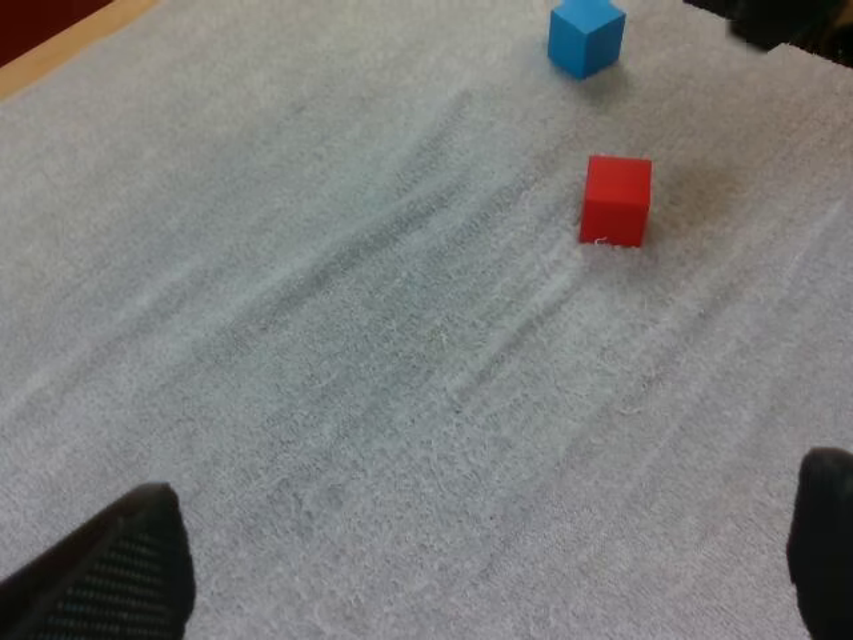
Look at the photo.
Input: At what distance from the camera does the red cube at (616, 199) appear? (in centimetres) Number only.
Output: 49.3
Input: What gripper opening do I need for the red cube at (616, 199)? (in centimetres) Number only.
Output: 4.0
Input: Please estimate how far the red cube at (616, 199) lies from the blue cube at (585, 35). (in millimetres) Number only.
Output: 164
